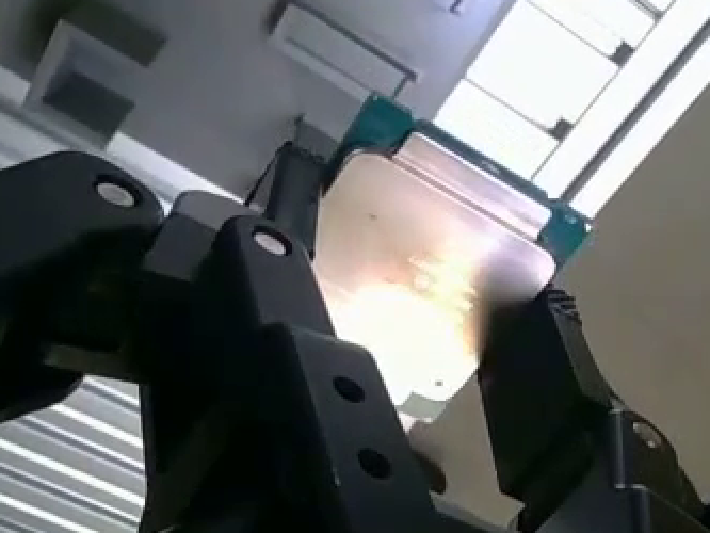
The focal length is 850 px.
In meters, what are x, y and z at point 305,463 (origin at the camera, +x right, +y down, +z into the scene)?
(-0.004, 0.018, 0.076)

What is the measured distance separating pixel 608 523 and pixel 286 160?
0.250 feet

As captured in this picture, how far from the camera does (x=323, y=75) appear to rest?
332 millimetres

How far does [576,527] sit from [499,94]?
275 millimetres

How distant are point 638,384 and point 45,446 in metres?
1.225

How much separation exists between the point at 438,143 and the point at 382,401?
5.8cm

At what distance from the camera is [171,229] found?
110 millimetres

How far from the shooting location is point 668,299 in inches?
54.23

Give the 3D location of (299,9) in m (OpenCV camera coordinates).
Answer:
(-0.021, -0.097, 0.322)

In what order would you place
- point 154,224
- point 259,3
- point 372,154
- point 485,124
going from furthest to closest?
point 485,124
point 259,3
point 372,154
point 154,224

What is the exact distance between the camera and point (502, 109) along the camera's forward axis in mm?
358

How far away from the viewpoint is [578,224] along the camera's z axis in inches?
5.53

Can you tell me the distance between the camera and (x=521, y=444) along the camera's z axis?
0.434 ft

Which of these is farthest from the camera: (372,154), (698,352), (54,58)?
(698,352)

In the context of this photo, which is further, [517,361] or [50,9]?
[50,9]

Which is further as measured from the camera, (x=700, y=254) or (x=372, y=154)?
(x=700, y=254)

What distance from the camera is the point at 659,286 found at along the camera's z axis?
53.62 inches

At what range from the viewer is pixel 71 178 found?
0.105m

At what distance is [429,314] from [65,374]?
0.067m

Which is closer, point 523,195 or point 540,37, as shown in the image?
point 523,195

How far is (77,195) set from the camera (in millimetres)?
102

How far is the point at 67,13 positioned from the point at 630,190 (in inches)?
43.41

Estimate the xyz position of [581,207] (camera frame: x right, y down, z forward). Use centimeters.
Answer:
(10.3, -2.7, 37.9)
